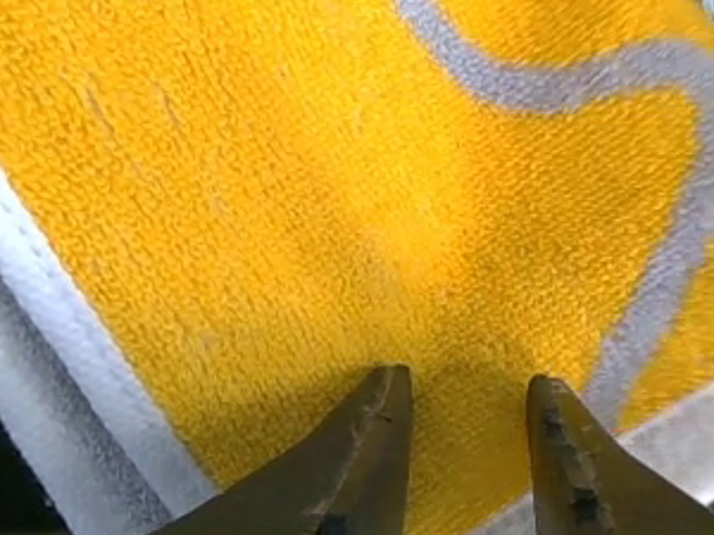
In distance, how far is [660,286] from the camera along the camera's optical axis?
15.2 centimetres

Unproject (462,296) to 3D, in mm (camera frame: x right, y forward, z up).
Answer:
(17, 148, -5)

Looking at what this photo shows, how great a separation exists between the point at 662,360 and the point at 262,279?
0.224ft

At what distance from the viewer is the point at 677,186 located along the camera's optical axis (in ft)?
0.501

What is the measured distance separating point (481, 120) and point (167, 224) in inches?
2.16

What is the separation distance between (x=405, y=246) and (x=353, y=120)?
2.1cm

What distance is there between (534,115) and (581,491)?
3.02 inches

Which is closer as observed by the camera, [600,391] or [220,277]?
[220,277]

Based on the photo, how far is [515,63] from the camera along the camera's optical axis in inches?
6.00

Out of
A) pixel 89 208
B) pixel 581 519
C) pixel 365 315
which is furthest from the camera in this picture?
pixel 365 315

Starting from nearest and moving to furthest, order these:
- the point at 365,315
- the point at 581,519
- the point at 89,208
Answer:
the point at 581,519 → the point at 89,208 → the point at 365,315

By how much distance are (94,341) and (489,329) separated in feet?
0.201

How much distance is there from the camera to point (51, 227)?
116mm

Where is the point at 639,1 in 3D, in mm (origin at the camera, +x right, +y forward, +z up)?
(49, 156, 46)

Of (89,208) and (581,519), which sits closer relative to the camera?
(581,519)

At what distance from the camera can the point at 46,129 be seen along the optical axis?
0.115 m

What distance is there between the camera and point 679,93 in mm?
155

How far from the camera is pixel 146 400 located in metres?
0.122

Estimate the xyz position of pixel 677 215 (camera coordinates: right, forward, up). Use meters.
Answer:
(0.054, 0.152, 0.009)

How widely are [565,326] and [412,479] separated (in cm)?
3.6

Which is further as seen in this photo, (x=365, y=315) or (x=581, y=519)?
(x=365, y=315)

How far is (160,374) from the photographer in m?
0.123

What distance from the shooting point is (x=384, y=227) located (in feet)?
0.465
